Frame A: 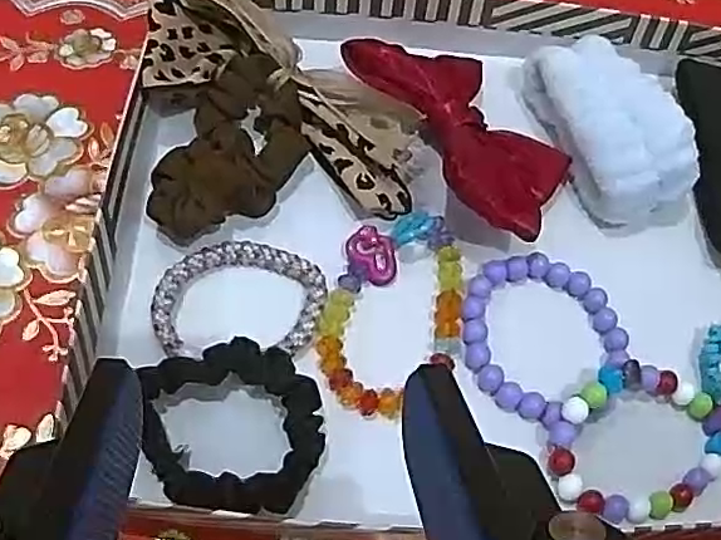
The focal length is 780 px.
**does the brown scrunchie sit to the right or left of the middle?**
left

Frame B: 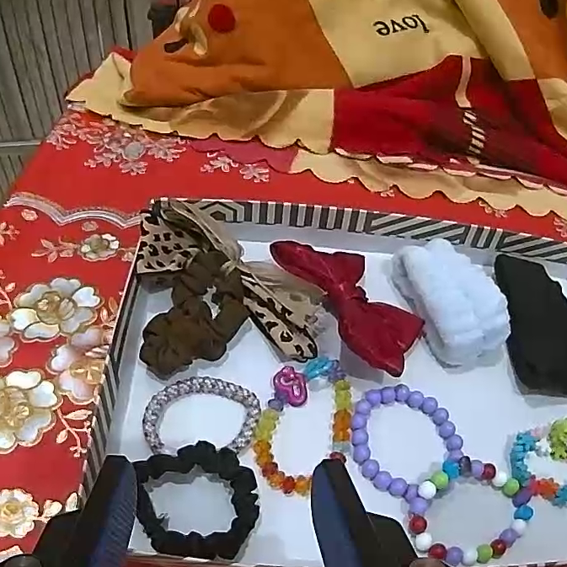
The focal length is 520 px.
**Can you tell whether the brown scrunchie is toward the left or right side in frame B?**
left

